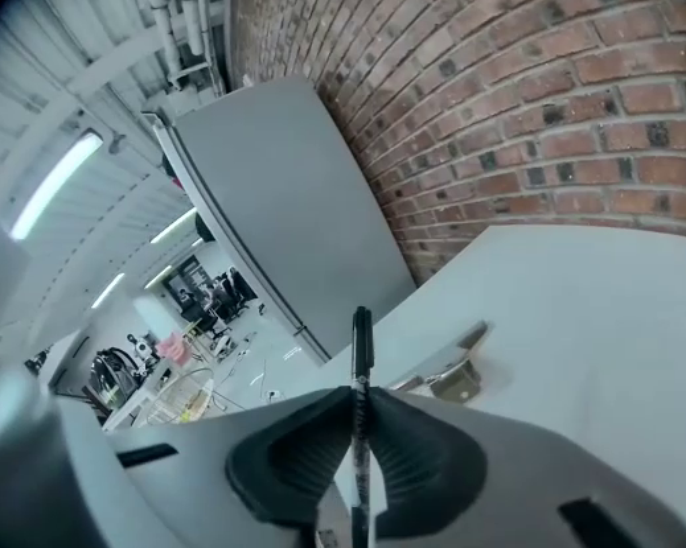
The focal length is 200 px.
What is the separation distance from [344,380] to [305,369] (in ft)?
4.939

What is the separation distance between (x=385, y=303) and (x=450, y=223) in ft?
1.303

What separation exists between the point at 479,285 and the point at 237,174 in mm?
698

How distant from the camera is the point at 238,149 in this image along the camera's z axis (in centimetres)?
54.3

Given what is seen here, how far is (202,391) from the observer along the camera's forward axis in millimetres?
1058

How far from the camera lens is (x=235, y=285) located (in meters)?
5.090

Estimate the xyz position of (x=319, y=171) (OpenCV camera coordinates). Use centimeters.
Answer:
(-8.4, -35.2, 64.7)

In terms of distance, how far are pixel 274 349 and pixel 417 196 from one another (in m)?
2.279

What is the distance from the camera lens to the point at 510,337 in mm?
191

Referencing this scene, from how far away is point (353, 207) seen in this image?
70.7cm

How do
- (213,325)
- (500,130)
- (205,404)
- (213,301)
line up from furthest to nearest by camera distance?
(213,301) > (213,325) > (205,404) > (500,130)

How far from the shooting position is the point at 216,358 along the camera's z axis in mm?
3036

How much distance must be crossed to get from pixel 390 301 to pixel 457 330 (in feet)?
1.839

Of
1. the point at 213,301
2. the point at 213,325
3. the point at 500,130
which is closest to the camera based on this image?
the point at 500,130

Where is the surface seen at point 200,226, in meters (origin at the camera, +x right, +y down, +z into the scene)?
(-0.809, -0.277, 1.004)

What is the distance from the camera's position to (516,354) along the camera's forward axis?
0.555 ft

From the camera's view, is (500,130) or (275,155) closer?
(500,130)

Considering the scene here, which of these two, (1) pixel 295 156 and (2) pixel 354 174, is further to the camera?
(2) pixel 354 174

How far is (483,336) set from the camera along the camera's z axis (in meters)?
0.219

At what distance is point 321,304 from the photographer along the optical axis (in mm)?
700

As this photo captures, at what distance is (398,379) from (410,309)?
0.524 ft

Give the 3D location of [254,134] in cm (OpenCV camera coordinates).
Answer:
(-28.9, -45.2, 55.3)

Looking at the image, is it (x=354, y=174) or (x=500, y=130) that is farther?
(x=354, y=174)
